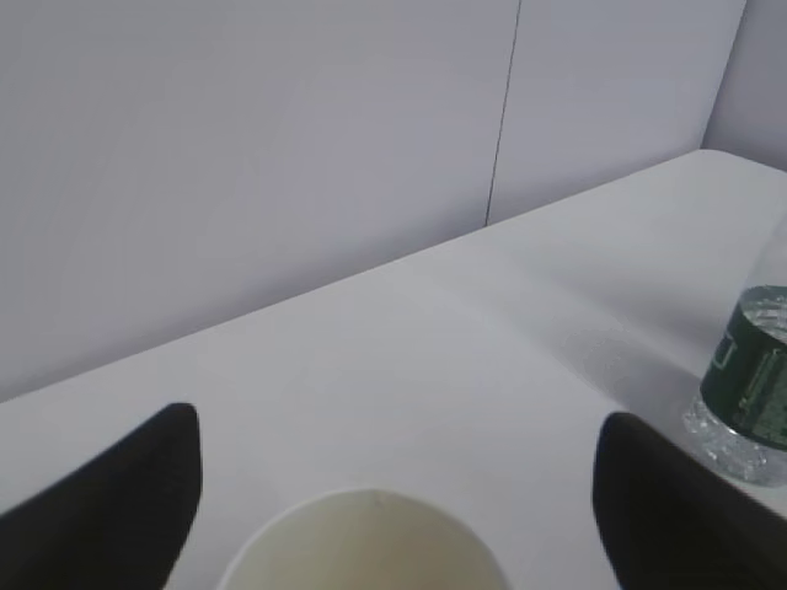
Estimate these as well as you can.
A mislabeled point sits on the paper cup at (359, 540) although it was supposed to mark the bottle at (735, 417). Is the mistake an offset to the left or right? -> Left.
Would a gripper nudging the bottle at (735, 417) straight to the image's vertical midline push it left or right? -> Left.
